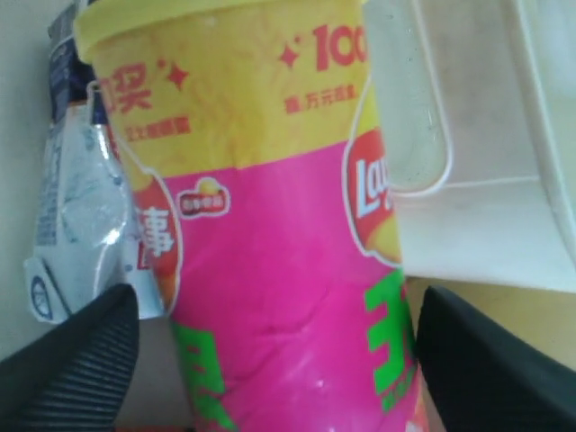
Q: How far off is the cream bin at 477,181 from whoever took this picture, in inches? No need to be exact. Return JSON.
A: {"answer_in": 5}
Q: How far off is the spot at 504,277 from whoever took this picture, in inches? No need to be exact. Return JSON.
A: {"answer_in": 5}
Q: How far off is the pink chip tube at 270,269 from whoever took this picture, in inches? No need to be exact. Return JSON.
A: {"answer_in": 4}
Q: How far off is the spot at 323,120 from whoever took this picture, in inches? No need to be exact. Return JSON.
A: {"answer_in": 4}
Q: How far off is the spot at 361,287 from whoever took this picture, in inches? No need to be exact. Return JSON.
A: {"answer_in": 4}
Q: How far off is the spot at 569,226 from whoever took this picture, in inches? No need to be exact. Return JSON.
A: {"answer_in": 4}
